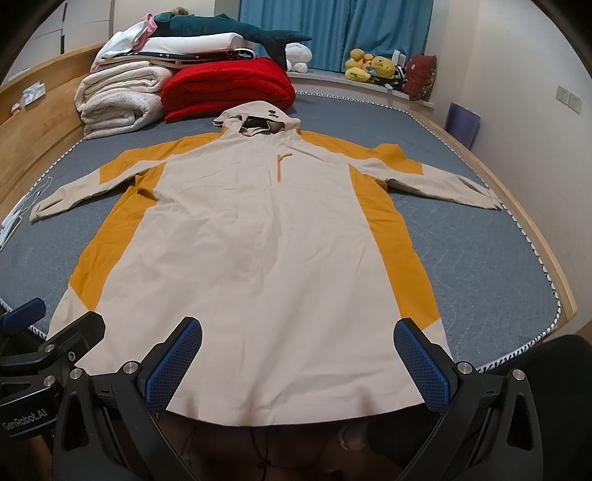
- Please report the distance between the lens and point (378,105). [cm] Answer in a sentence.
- It's 123.2 cm away.
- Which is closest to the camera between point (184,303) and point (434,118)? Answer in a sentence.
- Point (184,303) sits closer.
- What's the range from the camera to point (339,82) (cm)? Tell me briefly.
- Roughly 114.0 cm from the viewpoint.
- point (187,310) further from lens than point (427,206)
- Nope.
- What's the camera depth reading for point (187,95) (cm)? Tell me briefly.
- About 72.7 cm.
